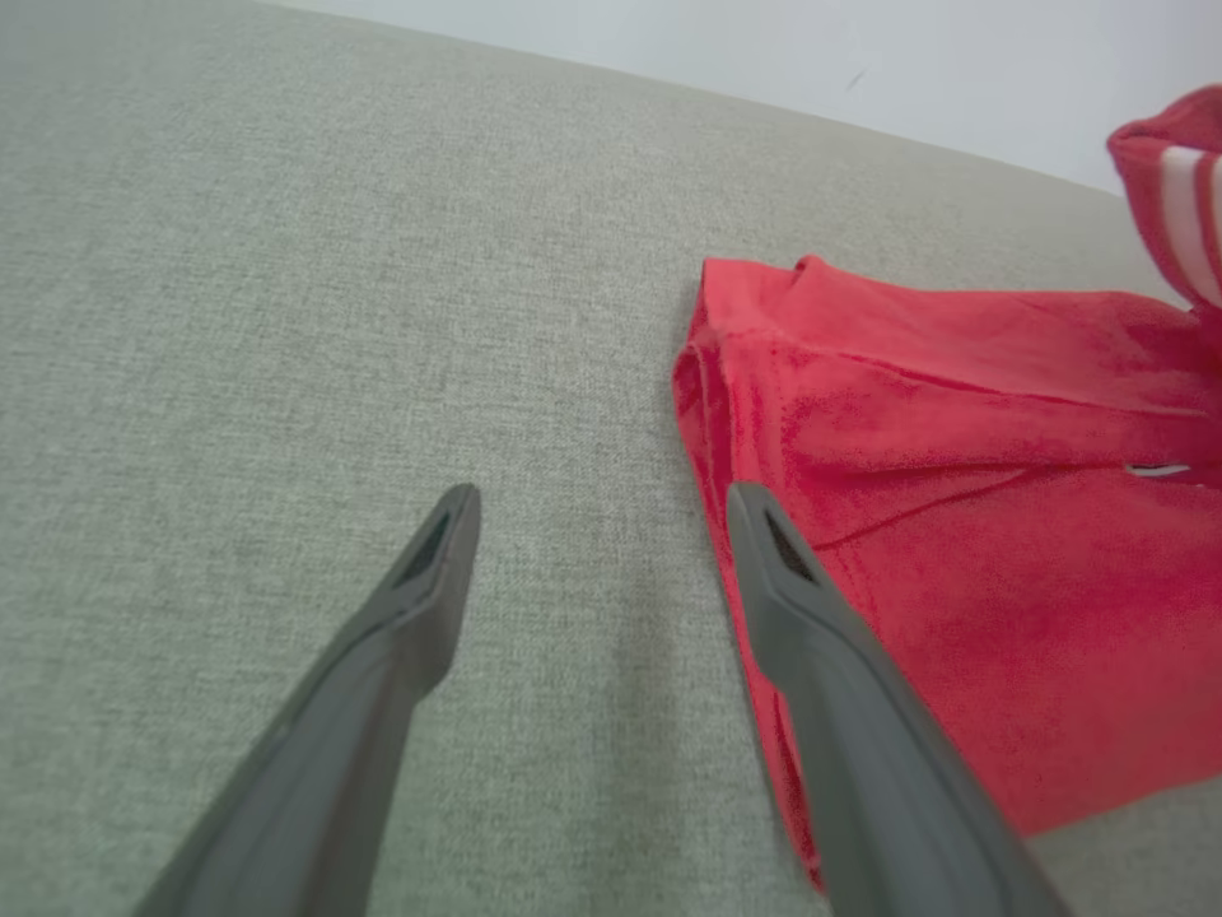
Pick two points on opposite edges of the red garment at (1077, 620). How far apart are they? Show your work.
True span ≈ 14.7 cm
Endpoints: (992, 291), (1124, 802)
Span in the image = sqrt((1124 - 992)^2 + (802 - 291)^2) = 528 px
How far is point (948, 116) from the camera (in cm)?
55.2
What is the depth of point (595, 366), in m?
0.16
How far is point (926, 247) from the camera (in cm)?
24.3
